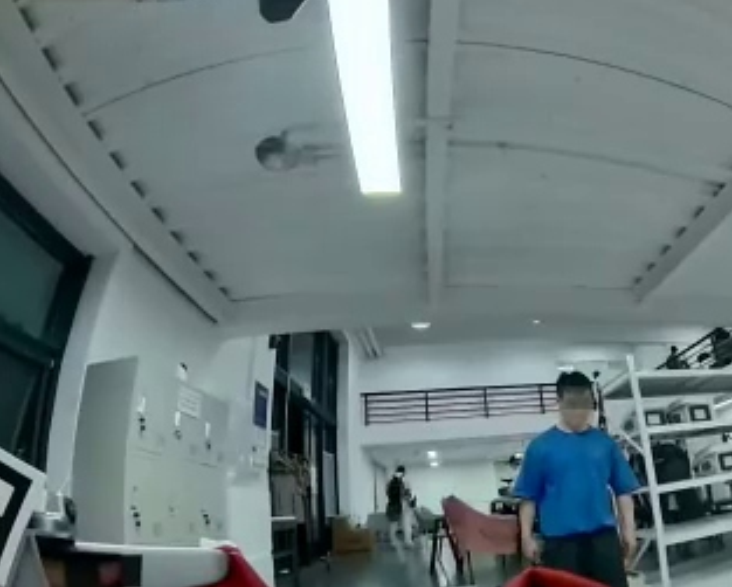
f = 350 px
depth reading for the point at 578,480 (cm) = 125
depth to the point at 674,293 (cm) = 274
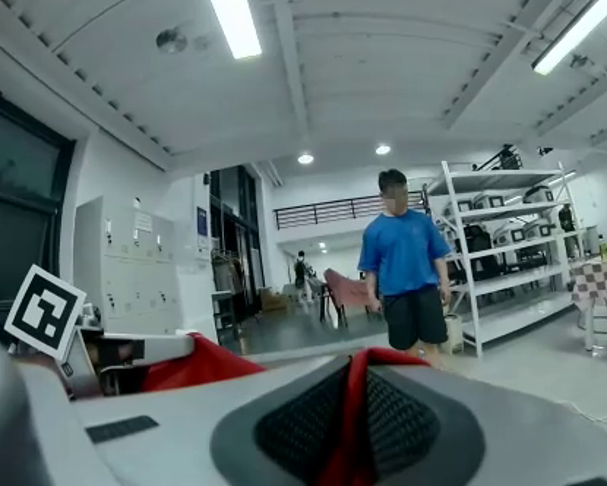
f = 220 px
depth reading for the point at 202,174 (cm) = 384
depth to the point at 278,114 (cm) = 240
